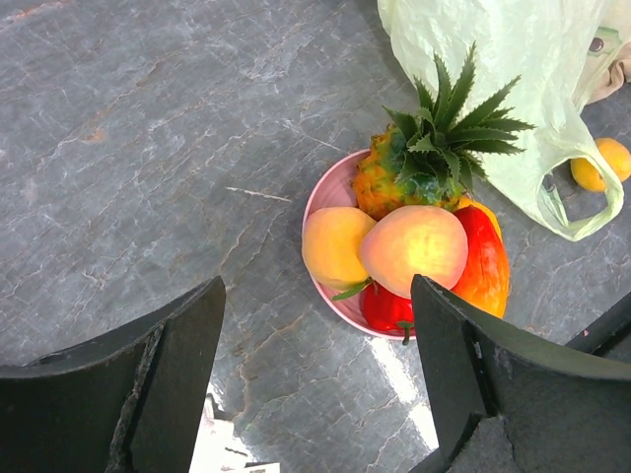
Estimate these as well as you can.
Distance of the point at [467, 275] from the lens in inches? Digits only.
11.8
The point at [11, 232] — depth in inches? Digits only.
13.5
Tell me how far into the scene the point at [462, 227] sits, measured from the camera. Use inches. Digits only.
11.2
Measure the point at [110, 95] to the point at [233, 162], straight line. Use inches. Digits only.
5.5
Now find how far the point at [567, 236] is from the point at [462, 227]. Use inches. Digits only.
9.2
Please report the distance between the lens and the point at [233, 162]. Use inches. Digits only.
15.8
